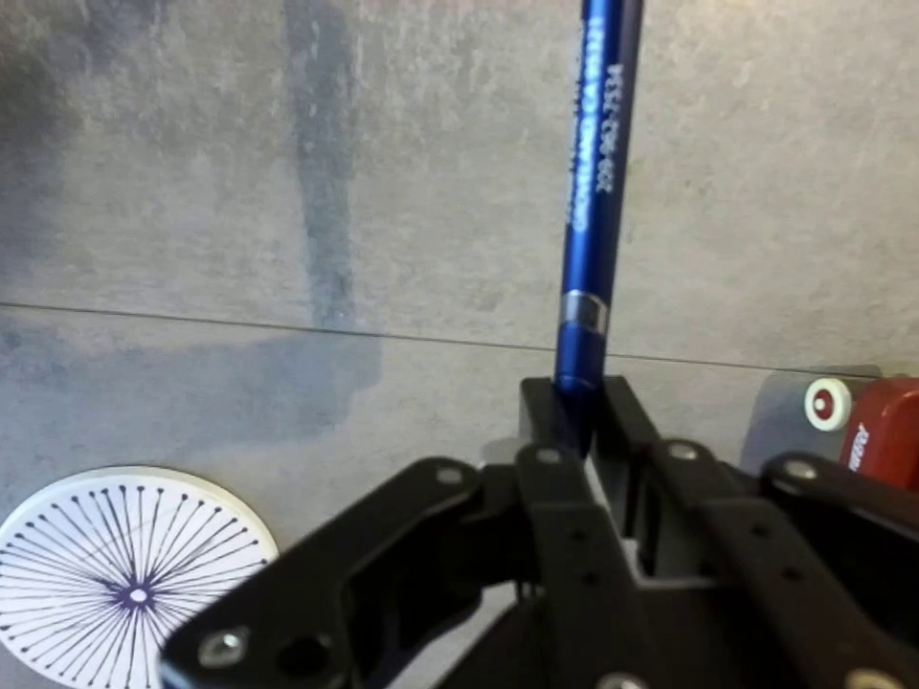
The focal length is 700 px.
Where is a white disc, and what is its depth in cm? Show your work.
Pixel: (827, 398)
Edges: (828, 377), (828, 431)
Apparent span = 431 - 377 = 54 px
Physical span ~ 2.1 cm
Depth = focal length * physical span / apparent span = 700 * 2.1 / 54 = 27.2 cm
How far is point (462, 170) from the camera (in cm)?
22.7
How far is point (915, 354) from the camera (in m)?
0.29
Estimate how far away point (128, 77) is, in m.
0.20
